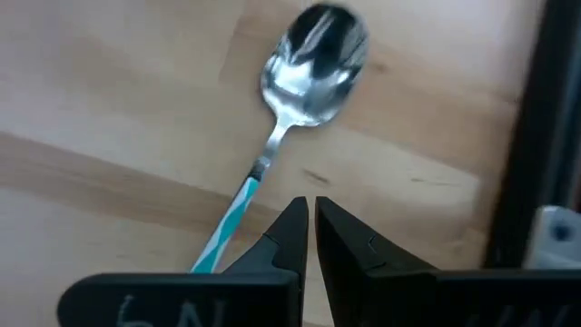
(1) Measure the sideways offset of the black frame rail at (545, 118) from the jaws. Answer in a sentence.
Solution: The side offset from the fingertips to the black frame rail at (545, 118) works out to 4.6 inches right.
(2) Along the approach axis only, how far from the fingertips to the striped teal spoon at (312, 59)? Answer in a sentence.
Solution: In the pointing direction, the distance still to close between the jaws and the striped teal spoon at (312, 59) is 1.1 inches.
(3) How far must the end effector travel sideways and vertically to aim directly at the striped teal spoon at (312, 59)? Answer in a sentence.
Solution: To aim the arm at the striped teal spoon at (312, 59), jog it 0.0 inches left and 2.1 inches up.
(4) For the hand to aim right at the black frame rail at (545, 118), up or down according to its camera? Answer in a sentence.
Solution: Pointing the TCP at the black frame rail at (545, 118) means moving it in the image up.
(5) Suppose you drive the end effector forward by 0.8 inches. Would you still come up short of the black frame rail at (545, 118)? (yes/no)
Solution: Yes.
